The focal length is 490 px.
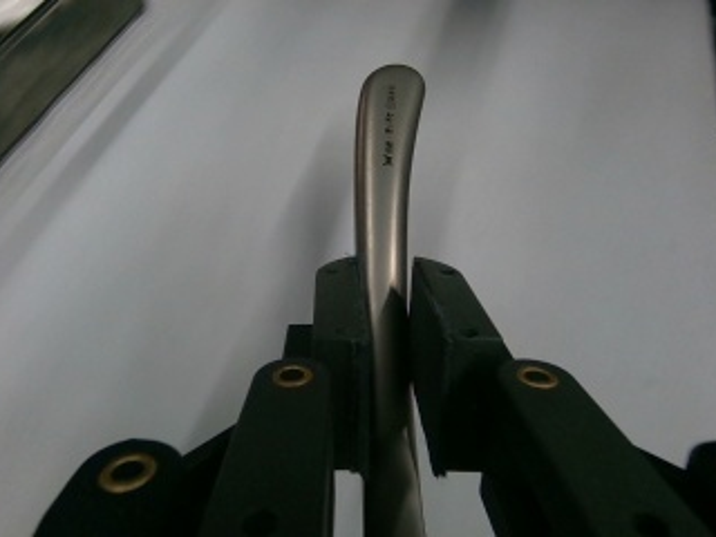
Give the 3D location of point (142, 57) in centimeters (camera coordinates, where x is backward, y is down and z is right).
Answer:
(-20.2, -9.0, -9.2)

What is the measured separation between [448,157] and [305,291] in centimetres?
8.2

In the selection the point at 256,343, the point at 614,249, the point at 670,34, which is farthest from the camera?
the point at 670,34

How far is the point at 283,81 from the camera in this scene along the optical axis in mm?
204

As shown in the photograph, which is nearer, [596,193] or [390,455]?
[390,455]

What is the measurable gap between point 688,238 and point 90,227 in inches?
8.55

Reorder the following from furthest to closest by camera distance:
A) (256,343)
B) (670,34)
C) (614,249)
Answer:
(670,34)
(614,249)
(256,343)

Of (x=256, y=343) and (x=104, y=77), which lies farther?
(x=104, y=77)

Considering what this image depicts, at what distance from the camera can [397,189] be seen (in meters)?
0.109

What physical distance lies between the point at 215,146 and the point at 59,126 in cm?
6.0

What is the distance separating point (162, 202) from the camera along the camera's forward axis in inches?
6.65

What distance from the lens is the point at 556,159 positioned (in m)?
0.199

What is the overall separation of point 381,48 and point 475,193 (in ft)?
0.285

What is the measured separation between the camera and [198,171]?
17.7 centimetres

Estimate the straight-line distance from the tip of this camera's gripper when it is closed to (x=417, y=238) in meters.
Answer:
0.064

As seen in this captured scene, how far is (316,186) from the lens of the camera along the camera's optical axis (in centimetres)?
17.9

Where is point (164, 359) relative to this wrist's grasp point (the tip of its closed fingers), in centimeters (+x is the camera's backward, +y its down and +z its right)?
(-2.9, 2.0, -6.4)

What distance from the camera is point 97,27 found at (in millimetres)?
191

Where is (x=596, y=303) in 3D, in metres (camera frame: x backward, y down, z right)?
(-0.169, 0.012, 0.082)

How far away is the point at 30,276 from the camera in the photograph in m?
0.151

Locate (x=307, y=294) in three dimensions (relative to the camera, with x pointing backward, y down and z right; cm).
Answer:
(-15.8, 0.8, -1.6)

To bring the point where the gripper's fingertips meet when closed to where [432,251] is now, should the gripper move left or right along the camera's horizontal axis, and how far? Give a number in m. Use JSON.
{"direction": "right", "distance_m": 0.020}

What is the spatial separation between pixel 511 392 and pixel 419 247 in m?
0.108

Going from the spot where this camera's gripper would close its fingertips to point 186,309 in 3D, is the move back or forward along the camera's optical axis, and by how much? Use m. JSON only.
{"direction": "forward", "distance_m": 0.037}

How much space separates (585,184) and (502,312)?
0.071 metres

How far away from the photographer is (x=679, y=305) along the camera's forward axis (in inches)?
6.78

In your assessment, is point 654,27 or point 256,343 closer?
point 256,343
